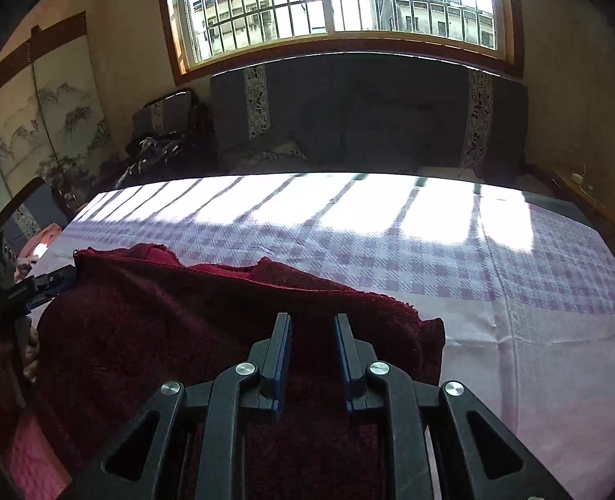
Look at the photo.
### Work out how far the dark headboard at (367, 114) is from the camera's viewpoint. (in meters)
0.908

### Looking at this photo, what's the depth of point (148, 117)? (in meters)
1.215

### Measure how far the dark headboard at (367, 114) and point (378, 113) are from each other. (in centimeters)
4.6

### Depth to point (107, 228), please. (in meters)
0.400

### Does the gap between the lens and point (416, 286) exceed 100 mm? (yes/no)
yes

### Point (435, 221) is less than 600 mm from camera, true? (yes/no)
yes

